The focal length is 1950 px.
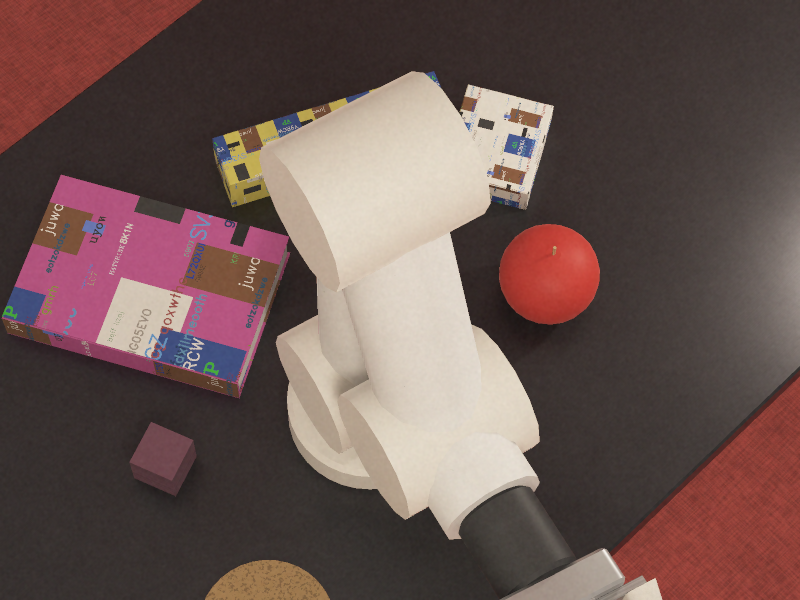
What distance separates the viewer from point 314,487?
1.429m

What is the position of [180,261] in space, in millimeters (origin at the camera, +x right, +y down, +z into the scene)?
(-166, -29, 1472)

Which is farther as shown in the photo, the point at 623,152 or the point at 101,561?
the point at 623,152

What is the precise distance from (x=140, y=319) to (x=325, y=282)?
36.0 cm

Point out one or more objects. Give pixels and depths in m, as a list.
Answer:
- book [148,285]: 1.463 m

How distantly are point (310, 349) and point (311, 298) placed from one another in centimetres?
17.9

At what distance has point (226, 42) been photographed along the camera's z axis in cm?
158.8

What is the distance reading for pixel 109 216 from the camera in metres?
1.487

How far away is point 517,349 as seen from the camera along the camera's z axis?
1.479 m

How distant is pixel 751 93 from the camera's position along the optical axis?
5.179ft

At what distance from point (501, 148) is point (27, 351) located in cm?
39.7

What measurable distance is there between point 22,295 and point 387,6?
392mm

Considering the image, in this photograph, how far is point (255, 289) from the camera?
1.464 meters

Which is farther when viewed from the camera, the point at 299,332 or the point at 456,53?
the point at 456,53

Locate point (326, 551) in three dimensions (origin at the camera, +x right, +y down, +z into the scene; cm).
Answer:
(-5.3, 18.2, 140.9)

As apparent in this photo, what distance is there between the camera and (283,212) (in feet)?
3.729

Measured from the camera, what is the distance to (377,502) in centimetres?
142.5

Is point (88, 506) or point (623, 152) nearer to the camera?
point (88, 506)
